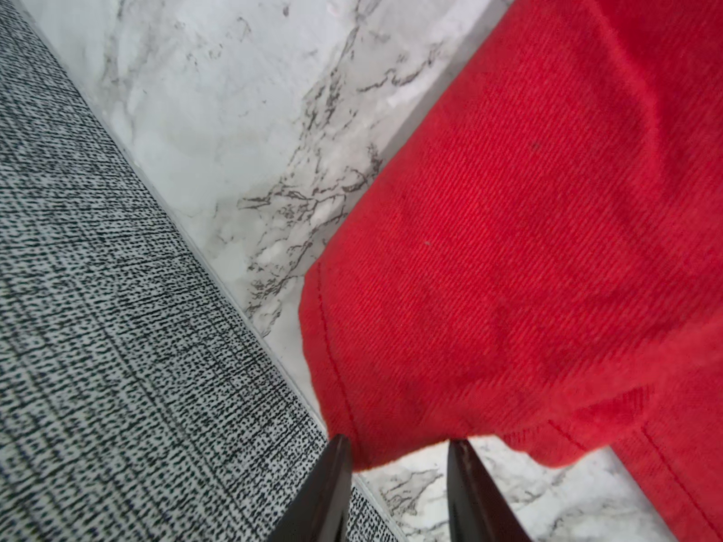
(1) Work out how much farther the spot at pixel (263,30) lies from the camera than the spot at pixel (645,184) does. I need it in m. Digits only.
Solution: 0.06
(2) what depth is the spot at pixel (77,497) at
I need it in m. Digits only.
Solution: 0.15
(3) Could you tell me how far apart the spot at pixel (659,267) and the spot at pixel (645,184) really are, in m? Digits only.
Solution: 0.02
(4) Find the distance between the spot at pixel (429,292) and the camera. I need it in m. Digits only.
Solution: 0.10
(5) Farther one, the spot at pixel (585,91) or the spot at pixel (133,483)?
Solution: spot at pixel (133,483)
